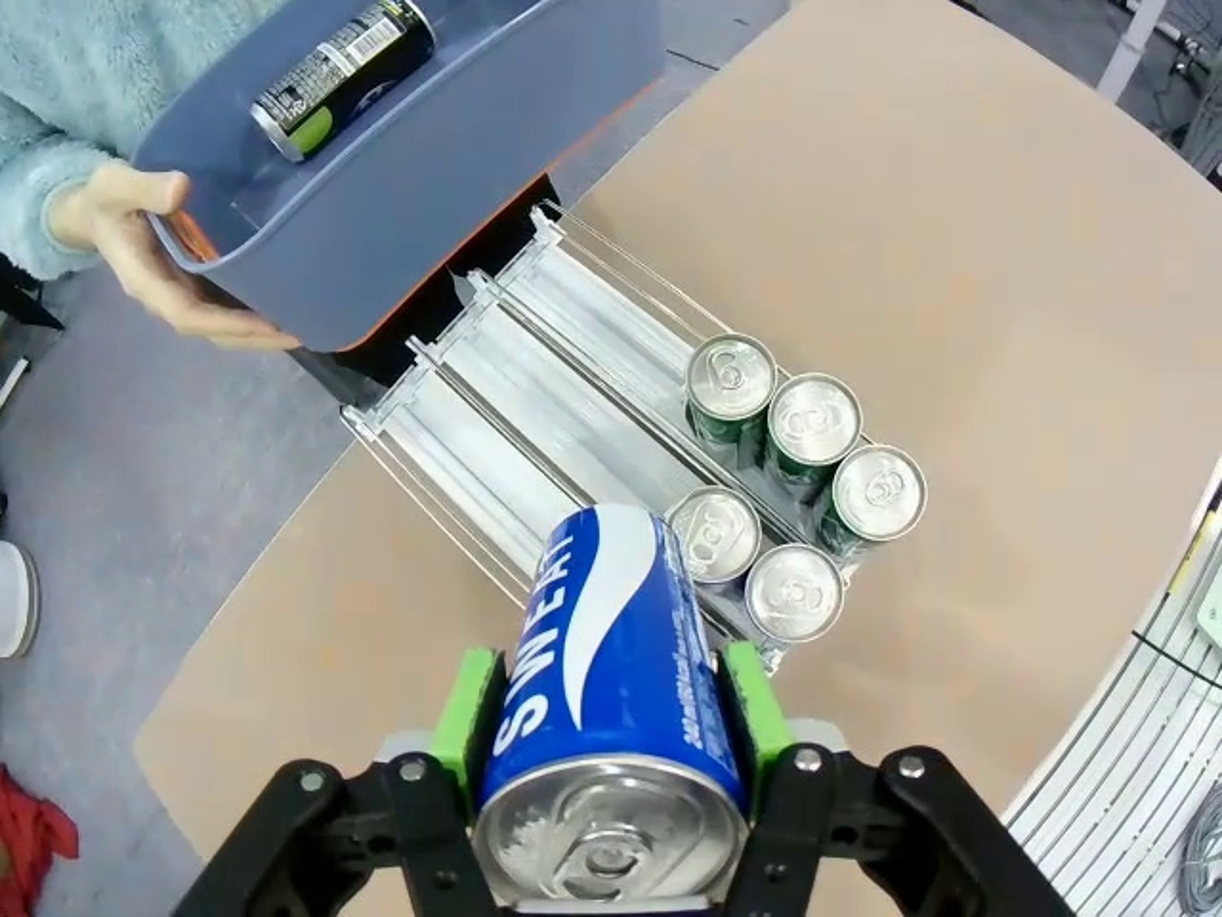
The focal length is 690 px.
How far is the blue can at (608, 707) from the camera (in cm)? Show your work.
True size ≈ 4.2 cm
Edges: (500, 709), (720, 705)
Apparent size = √((720 - 500)² + (709 - 705)²) = 220 px
Depth = focal length · true size / apparent size = 690 · 4.2 / 220 = 13.2 cm
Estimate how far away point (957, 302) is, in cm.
50.7
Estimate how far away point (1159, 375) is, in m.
0.461
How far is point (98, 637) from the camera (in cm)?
158.3
